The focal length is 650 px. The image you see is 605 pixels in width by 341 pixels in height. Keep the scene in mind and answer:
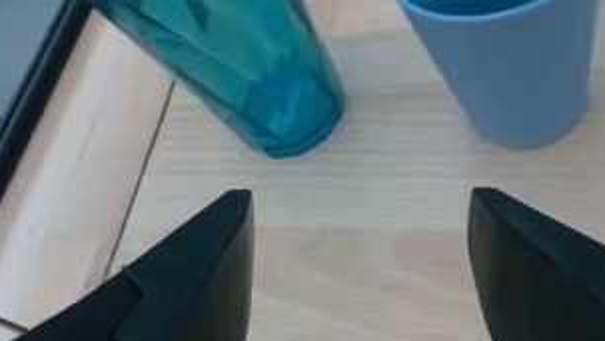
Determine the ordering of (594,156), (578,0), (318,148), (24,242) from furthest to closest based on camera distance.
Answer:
(24,242)
(318,148)
(594,156)
(578,0)

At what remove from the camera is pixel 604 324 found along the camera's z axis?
6.8 cm

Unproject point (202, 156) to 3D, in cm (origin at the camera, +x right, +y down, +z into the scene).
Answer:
(-5.8, -0.9, 37.7)

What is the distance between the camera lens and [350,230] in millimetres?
314

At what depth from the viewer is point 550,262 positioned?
0.257ft

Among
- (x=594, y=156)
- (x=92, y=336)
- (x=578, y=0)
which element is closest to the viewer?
(x=92, y=336)

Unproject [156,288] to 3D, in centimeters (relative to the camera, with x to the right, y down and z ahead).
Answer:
(-1.6, 1.3, 7.2)

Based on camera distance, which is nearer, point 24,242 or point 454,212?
point 454,212

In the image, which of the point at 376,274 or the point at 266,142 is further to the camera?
the point at 266,142

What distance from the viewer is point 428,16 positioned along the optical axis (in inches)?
8.65

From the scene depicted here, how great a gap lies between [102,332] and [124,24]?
212mm

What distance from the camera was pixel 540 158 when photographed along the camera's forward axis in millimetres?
294

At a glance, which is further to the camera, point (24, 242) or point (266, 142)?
point (24, 242)

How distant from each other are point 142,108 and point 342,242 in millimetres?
238

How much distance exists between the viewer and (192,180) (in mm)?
370

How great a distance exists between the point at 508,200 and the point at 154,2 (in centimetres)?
17.8

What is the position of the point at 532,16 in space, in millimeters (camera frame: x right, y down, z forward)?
(76, -51, 210)

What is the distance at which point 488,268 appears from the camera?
9.8cm

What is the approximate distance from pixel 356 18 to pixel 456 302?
23.7 cm

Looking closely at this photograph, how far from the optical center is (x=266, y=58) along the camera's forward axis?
287mm

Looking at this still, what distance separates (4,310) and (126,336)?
1.389 feet

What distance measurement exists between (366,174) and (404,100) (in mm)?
47

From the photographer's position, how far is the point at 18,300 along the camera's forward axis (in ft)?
1.43
